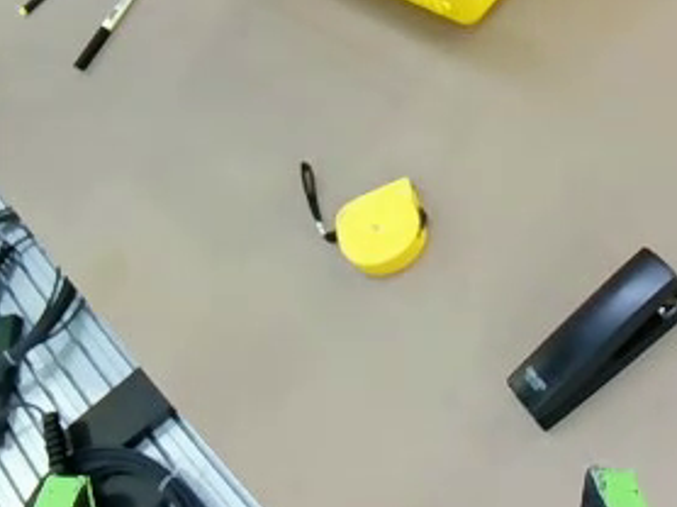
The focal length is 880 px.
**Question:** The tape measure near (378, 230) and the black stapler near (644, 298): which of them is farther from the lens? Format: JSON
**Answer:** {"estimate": "tape measure"}

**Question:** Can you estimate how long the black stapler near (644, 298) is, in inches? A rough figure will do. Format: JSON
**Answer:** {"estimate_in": 4}

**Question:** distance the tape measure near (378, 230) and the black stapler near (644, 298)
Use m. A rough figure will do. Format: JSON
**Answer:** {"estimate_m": 0.19}

